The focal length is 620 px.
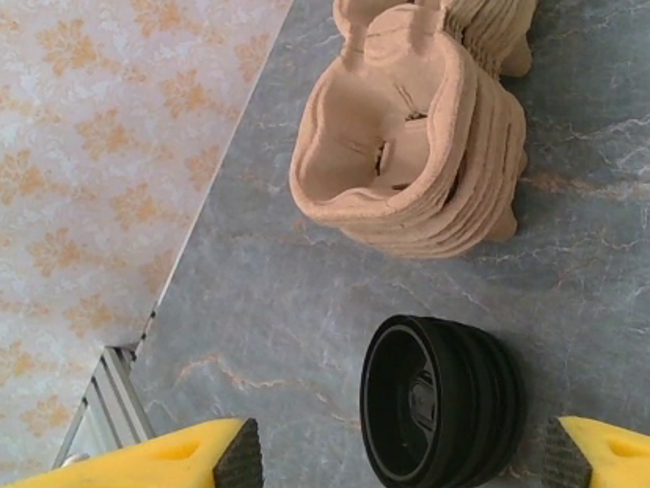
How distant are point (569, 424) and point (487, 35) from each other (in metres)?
0.279

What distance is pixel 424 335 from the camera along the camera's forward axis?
0.303m

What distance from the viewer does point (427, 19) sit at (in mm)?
318

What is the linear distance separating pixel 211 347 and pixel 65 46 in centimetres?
32.7

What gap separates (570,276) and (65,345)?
629 millimetres

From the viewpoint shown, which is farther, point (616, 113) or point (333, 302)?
point (333, 302)

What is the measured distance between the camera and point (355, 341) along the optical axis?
1.470 ft

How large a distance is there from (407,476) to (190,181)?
52.2 cm

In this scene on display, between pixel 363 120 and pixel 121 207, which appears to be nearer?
pixel 363 120

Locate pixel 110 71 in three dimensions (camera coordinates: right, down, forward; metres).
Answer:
(-0.219, -0.179, 0.653)

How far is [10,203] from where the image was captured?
26.16 inches

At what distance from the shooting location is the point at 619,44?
328mm

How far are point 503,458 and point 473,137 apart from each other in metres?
0.165

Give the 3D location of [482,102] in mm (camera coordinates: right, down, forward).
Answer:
(78, -70, 295)

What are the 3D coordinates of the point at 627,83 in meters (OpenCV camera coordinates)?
(0.168, -0.089, 0.320)

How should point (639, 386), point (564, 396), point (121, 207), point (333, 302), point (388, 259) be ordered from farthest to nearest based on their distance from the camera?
point (121, 207), point (333, 302), point (388, 259), point (564, 396), point (639, 386)

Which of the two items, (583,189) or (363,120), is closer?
(583,189)

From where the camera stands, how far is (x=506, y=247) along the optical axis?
36.2 cm

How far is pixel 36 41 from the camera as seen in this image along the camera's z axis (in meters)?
0.609

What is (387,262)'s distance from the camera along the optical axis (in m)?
0.440

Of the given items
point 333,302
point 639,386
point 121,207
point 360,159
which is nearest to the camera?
point 639,386

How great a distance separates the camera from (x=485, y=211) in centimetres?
30.0

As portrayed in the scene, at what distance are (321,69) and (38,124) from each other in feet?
0.973
